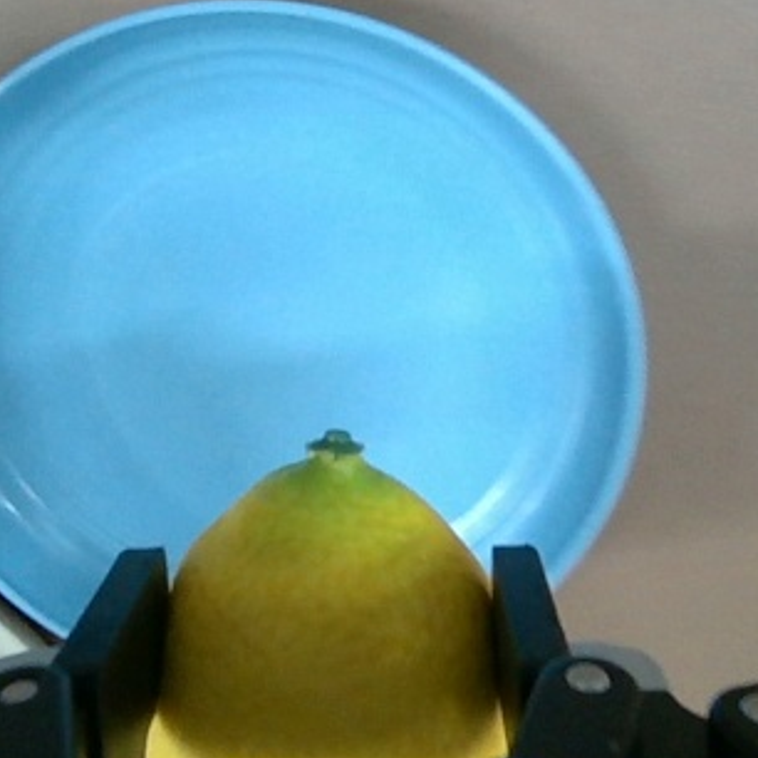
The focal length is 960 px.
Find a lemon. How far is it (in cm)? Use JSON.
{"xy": [328, 679], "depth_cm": 12.5}
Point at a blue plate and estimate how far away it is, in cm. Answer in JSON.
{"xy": [229, 231], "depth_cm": 25.0}
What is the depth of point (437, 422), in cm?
26.3
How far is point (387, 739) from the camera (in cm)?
12.4
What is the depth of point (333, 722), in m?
0.124
